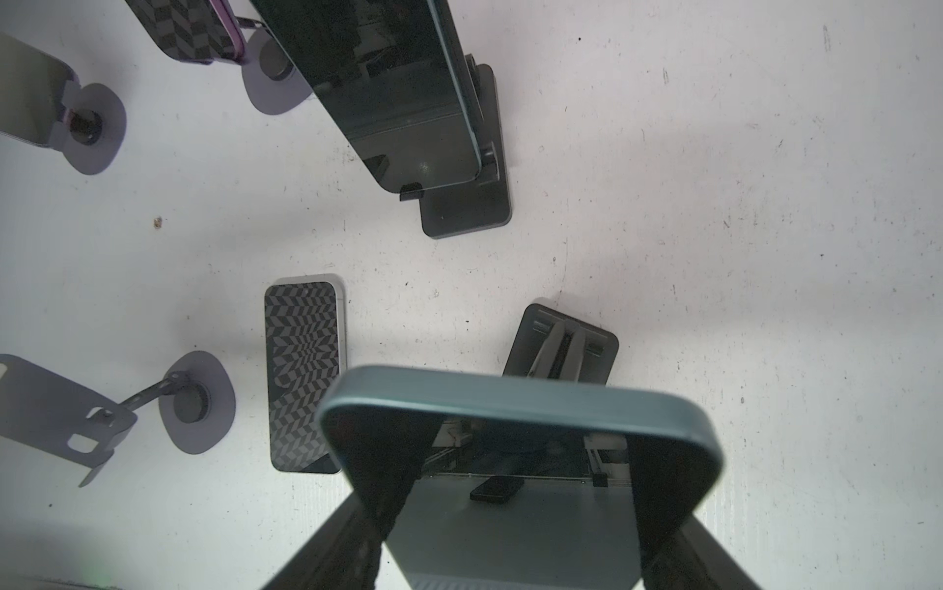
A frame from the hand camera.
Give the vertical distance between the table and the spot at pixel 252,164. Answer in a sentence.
Its height is 0 millimetres.

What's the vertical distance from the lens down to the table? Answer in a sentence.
It's 247 millimetres up.

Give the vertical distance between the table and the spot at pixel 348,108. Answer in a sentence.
It's 98 millimetres up.

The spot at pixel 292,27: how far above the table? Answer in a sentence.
Its height is 133 millimetres.

